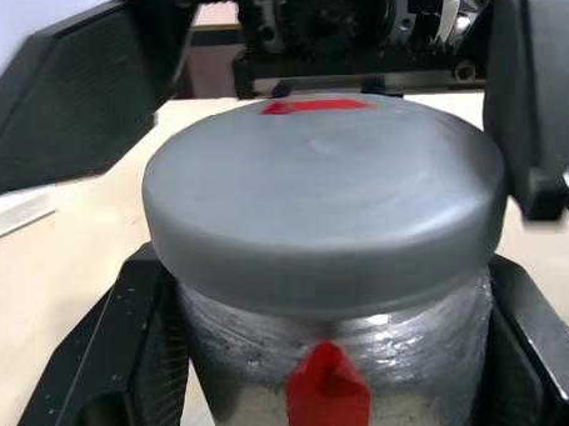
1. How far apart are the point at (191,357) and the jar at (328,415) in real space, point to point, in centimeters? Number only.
2.5
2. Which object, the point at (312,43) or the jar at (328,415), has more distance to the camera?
point at (312,43)
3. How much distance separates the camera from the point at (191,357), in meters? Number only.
0.076
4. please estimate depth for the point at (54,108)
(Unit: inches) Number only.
3.1
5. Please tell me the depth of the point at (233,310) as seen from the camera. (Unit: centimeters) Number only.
6.1
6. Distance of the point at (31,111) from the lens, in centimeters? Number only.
7.5
